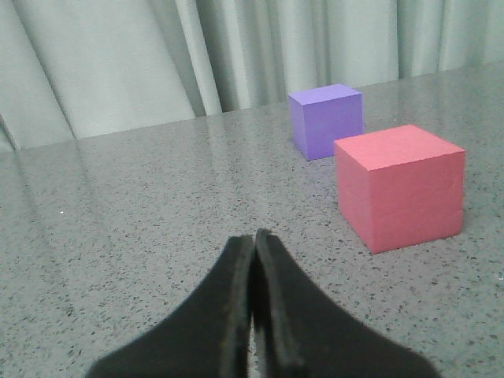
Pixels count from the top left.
If the arm must stay on the far side of the purple cube at pixel (324, 120) from the pink-red cube at pixel (402, 190), which side of the purple cube at pixel (324, 120) should it be on, right or left? left
If the image were rotated 180 degrees in its own plane, which side of the purple cube at pixel (324, 120) would the pink-red cube at pixel (402, 190) be on, left or right? left
